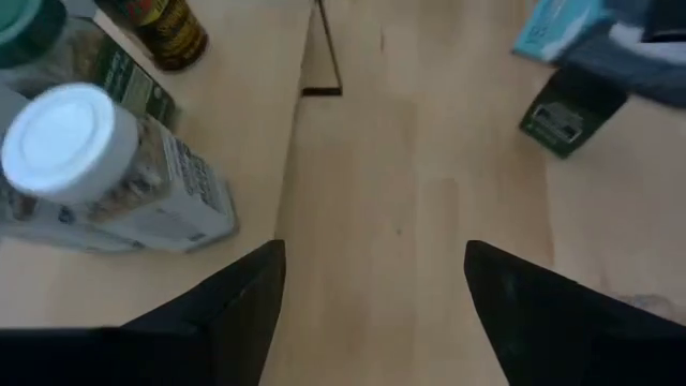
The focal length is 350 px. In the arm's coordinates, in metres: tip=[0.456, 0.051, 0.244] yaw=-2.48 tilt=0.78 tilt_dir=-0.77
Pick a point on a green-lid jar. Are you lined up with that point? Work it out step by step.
Green-lid jar: pixel (39, 31)
Going straight down, the gripper lands at: (391, 318)
Error right in the image: about -0.144 m
Error up in the image: about 0.102 m
Image right, in the arm's axes = (cos(yaw), sin(yaw)) = (cos(-2.48), sin(-2.48)) = (-0.789, -0.614)
Image up, in the arm's axes = (-sin(yaw), cos(yaw)) = (0.614, -0.789)
Move = error right * image right + error up * image up = -0.144 * (-0.789, -0.614) + 0.102 * (0.614, -0.789) = (0.176, 0.008) m
Target = tip + move = (0.456, 0.051) + (0.176, 0.008) = (0.632, 0.059) m
Length of the move = sqrt(0.176^2 + 0.008^2) = 0.176 m
Lined up (within 0.02 m)? 0.176 >= 0.02, so no
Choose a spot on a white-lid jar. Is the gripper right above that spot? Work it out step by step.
White-lid jar: pixel (102, 176)
Going straight down, the gripper lands at: (391, 318)
Error right in the image: about -0.099 m
Error up in the image: about 0.032 m
Image right, in the arm's axes = (cos(yaw), sin(yaw)) = (cos(-2.48), sin(-2.48)) = (-0.789, -0.614)
Image up, in the arm's axes = (-sin(yaw), cos(yaw)) = (0.614, -0.789)
Move = error right * image right + error up * image up = -0.099 * (-0.789, -0.614) + 0.032 * (0.614, -0.789) = (0.098, 0.036) m
Target = tip + move = (0.456, 0.051) + (0.098, 0.036) = (0.554, 0.087) m
Length of the move = sqrt(0.098^2 + 0.036^2) = 0.104 m
Lined up (within 0.02 m)? 0.104 >= 0.02, so no
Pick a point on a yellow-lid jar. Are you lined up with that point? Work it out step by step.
Yellow-lid jar: pixel (161, 26)
Going straight down, the gripper lands at: (391, 318)
Error right in the image: about -0.137 m
Error up in the image: about 0.166 m
Image right, in the arm's axes = (cos(yaw), sin(yaw)) = (cos(-2.48), sin(-2.48)) = (-0.789, -0.614)
Image up, in the arm's axes = (-sin(yaw), cos(yaw)) = (0.614, -0.789)
Move = error right * image right + error up * image up = -0.137 * (-0.789, -0.614) + 0.166 * (0.614, -0.789) = (0.210, -0.047) m
Target = tip + move = (0.456, 0.051) + (0.210, -0.047) = (0.666, 0.004) m
Length of the move = sqrt(0.210^2 + (-0.047)^2) = 0.215 m
Lined up (within 0.02 m)? 0.215 >= 0.02, so no
